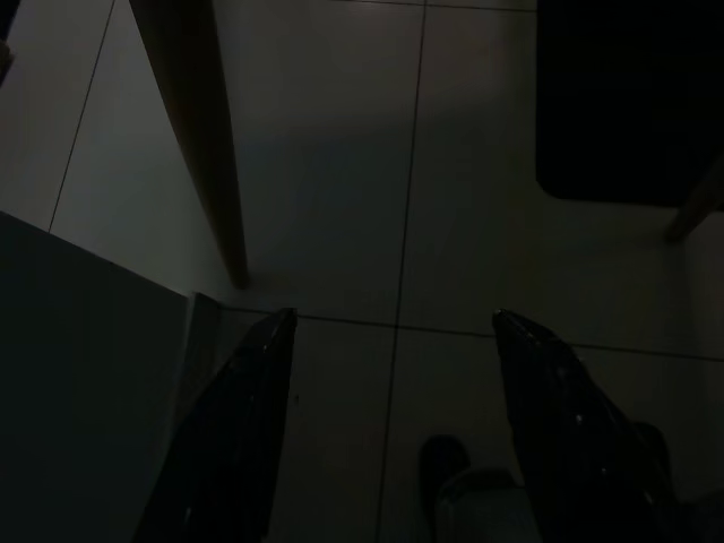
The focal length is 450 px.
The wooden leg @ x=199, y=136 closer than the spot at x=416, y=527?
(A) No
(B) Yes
(B)
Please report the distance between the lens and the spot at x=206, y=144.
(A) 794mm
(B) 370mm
(B)
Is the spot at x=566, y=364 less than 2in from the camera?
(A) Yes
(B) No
(B)
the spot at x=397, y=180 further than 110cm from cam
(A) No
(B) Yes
(A)
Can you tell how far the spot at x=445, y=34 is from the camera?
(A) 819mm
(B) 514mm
(A)
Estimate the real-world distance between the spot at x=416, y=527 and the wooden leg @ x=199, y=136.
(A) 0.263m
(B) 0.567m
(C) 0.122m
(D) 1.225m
(B)
